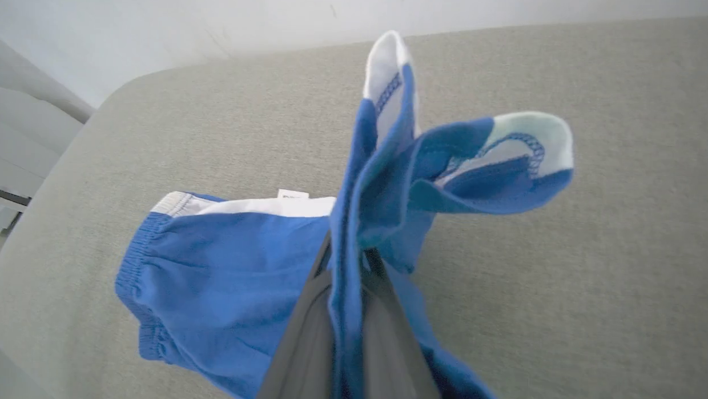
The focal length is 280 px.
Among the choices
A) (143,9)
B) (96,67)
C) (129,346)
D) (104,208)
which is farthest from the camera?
(96,67)

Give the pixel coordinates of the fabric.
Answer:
(385, 165)

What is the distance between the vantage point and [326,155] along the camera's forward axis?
26.6 cm

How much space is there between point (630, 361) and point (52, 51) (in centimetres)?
120.5

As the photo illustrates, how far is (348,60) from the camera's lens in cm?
34.5

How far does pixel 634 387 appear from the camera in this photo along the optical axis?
0.453 ft

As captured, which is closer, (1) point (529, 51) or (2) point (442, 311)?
(2) point (442, 311)

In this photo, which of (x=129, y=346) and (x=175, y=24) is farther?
(x=175, y=24)

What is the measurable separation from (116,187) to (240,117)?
18.4 centimetres

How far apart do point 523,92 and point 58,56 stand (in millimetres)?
1111

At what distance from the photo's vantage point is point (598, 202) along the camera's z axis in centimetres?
18.3

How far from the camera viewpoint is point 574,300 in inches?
6.35

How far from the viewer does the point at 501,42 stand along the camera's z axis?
0.29 metres

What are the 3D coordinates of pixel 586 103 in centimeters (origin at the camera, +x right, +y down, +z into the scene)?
(18.7, -7.7, 22.3)

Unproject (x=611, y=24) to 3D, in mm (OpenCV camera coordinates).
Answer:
(257, -175, 271)

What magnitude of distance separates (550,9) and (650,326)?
385mm

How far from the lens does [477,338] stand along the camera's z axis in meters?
0.17

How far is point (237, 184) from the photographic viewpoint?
28.2 cm
